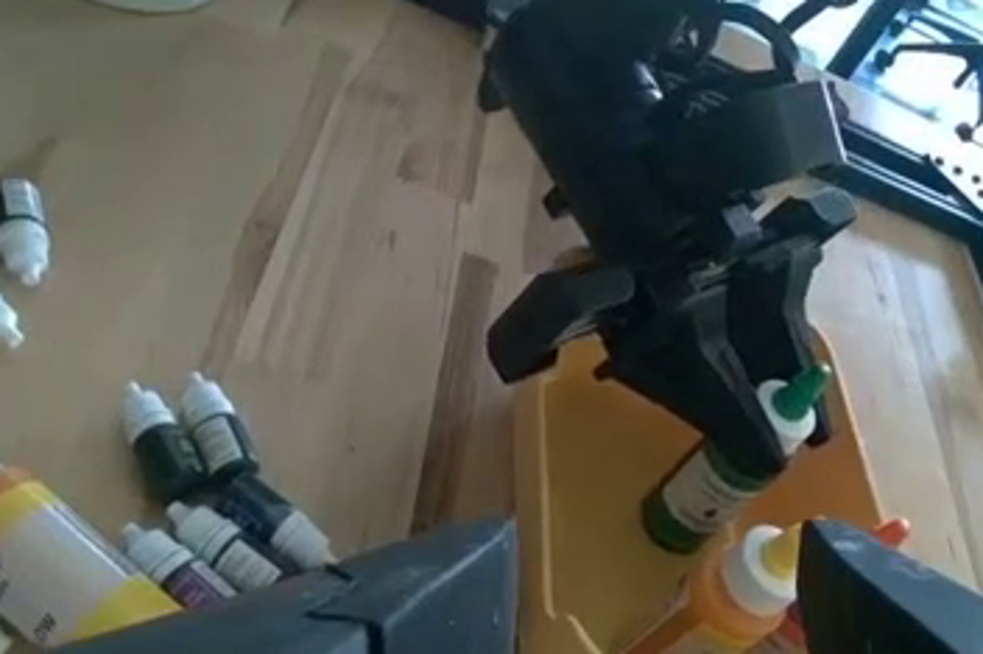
> To tow the yellow-tipped dropper bottle at (23, 551) closer to the centre of the photo, which side of it should the rope be tied to, left or right?
Right.
> After a horizontal mirror of the image, is the yellow-tipped dropper bottle at (23, 551) found to the left or right of the green bottle at (707, 490)?
Right.
> In the picture, is moving to the green bottle at (707, 490) from the centre a move towards or away from the right edge?
Towards.
